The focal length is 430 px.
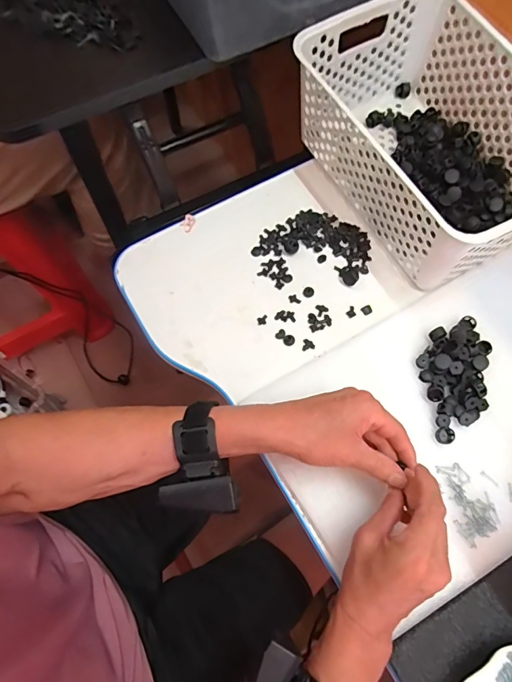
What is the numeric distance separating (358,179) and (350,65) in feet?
0.54

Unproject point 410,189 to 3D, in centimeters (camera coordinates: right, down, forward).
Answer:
(14.9, -13.7, 44.0)

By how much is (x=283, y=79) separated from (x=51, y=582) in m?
1.26

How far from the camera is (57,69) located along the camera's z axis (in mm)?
545

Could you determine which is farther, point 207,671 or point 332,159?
point 332,159

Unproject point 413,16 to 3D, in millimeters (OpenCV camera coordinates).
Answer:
(189, -371, 576)

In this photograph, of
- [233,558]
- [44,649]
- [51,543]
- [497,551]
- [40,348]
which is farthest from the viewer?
[40,348]

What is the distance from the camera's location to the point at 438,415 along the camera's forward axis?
432 mm

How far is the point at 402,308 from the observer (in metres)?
0.50

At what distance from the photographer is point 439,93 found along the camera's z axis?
23.76 inches

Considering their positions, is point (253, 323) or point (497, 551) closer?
point (497, 551)

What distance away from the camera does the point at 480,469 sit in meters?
0.41

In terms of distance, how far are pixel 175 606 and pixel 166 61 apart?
61.3 centimetres

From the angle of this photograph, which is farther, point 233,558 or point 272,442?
point 233,558

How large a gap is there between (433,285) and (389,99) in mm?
303

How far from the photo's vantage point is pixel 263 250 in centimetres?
53.9

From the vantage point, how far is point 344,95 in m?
0.61

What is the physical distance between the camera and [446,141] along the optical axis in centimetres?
57.7

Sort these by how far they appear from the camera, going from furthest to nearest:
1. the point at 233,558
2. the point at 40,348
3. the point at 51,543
1. the point at 40,348
2. the point at 233,558
3. the point at 51,543

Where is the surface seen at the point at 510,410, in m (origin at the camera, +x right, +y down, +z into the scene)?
(0.270, 0.079, 0.442)

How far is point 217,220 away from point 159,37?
0.20 meters

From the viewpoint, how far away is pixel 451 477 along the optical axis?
40.5cm

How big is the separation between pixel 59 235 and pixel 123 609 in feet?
3.30
